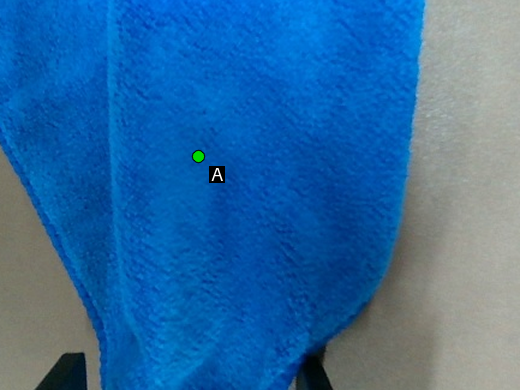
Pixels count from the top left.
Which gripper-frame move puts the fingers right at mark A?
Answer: 0.3 centimeters to the right, 7.7 centimeters up and 2.3 centimeters back
